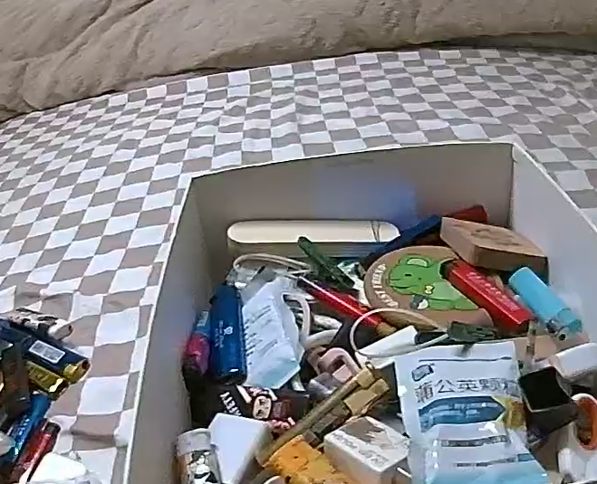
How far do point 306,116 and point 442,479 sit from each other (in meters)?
0.659

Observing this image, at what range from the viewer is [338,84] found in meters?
0.924

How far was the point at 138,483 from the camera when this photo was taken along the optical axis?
0.211 m

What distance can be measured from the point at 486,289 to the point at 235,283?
0.180 m

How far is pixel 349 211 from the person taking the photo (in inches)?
17.96

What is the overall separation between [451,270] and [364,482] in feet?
0.579

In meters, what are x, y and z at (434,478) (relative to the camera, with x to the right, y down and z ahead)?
(0.059, 0.103, 0.225)

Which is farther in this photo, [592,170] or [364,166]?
[592,170]

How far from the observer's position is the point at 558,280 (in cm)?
36.3

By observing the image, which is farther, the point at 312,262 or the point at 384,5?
the point at 384,5

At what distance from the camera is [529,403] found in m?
0.246

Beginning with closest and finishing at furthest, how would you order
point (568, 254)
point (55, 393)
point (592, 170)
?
point (568, 254) → point (55, 393) → point (592, 170)

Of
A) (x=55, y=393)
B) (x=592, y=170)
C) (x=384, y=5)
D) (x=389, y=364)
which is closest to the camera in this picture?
(x=389, y=364)

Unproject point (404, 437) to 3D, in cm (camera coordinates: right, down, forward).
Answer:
(5.2, 9.5, 25.8)

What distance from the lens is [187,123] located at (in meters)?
0.859

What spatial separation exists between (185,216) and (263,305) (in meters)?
0.086

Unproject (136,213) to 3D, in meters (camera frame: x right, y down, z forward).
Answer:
(-0.188, -0.038, 0.636)

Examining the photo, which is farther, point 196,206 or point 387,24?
point 387,24

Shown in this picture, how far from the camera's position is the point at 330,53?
104.2 cm

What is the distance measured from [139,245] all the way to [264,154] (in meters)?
0.220

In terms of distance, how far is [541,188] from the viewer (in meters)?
0.383

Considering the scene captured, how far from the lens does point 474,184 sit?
444 millimetres

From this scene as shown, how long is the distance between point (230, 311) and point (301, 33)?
2.578 ft
